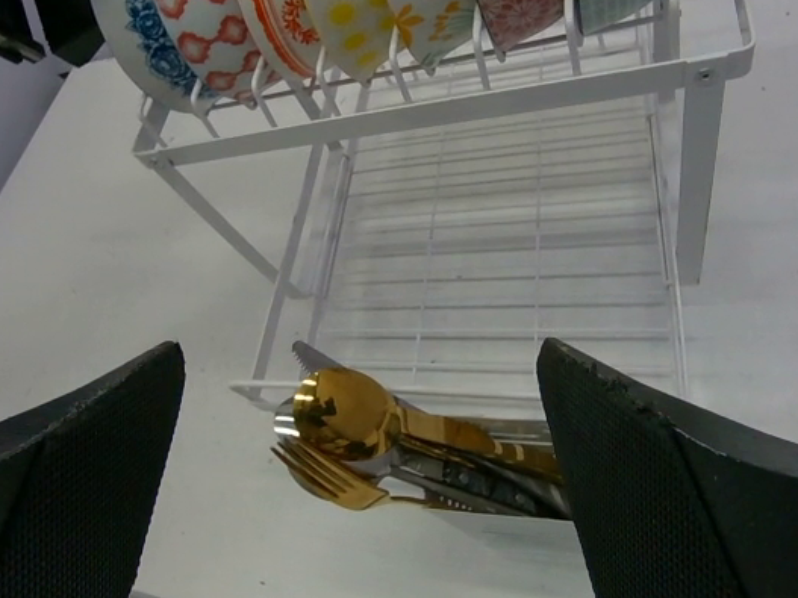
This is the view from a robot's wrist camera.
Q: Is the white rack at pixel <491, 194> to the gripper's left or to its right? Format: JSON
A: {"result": "right"}
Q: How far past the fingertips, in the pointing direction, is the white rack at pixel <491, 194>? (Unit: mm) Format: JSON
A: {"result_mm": 310}
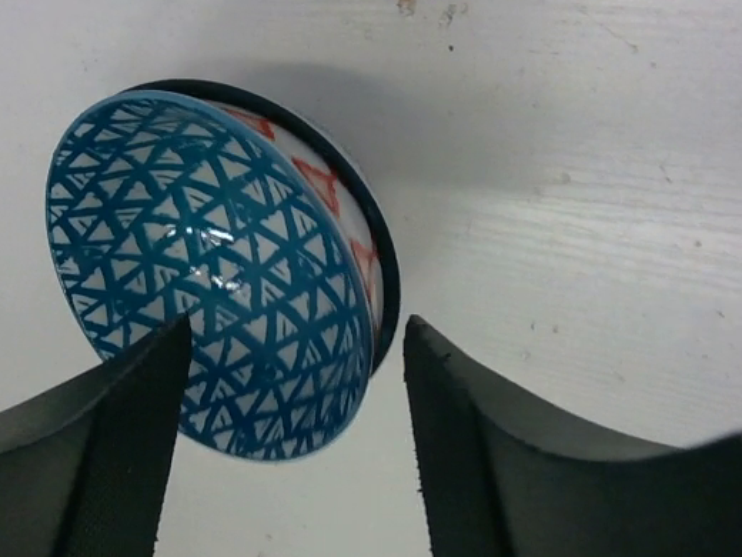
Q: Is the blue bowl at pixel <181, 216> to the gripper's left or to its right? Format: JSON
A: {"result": "left"}
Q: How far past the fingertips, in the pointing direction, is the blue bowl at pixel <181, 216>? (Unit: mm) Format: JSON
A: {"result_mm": 58}
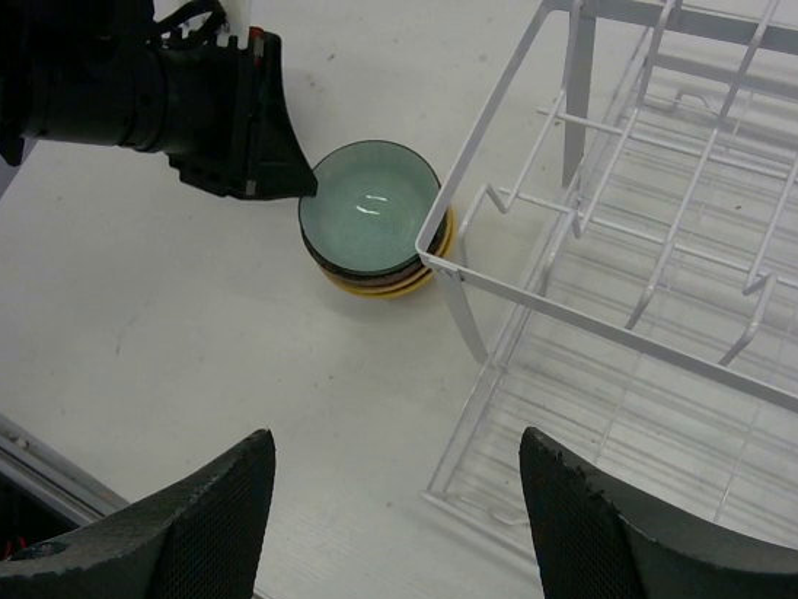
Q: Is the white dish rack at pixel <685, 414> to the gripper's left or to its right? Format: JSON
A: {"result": "right"}
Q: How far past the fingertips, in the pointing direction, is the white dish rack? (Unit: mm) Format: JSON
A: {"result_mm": 168}
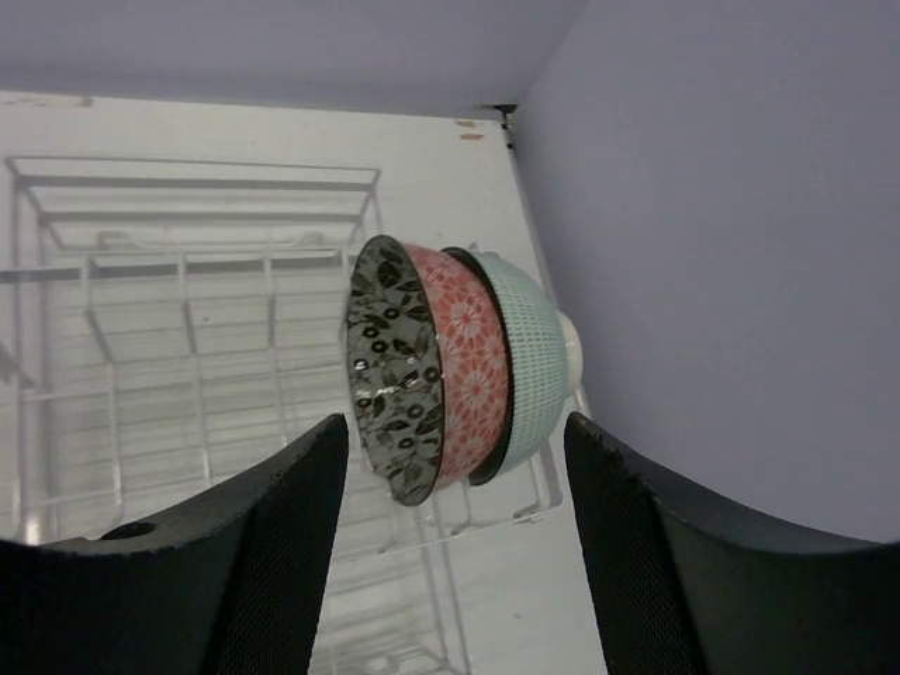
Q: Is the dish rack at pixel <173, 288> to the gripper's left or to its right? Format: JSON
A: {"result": "left"}
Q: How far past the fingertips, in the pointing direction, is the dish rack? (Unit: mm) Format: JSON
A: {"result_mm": 277}
